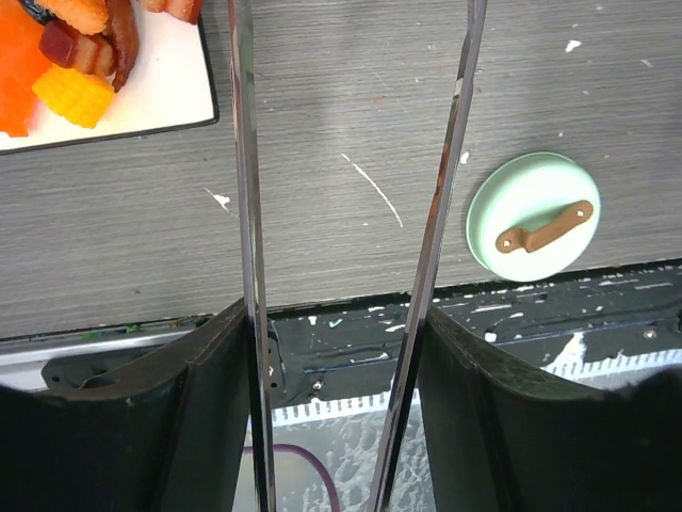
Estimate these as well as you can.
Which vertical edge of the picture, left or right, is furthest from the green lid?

left

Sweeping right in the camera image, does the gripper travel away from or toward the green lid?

toward

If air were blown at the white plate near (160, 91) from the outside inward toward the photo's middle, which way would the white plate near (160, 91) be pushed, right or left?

right

